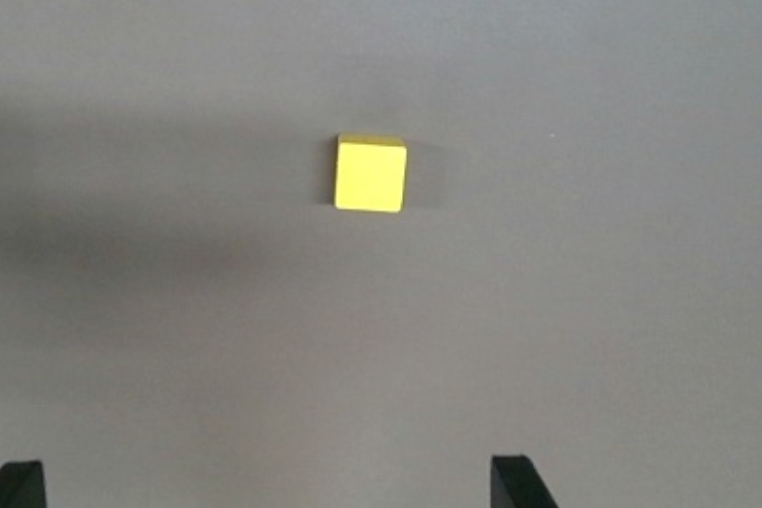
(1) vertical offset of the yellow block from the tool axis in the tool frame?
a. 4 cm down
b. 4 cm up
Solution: b.
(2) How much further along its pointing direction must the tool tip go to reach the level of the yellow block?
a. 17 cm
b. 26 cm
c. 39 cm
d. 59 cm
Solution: c.
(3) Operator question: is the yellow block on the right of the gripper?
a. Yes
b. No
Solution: a.
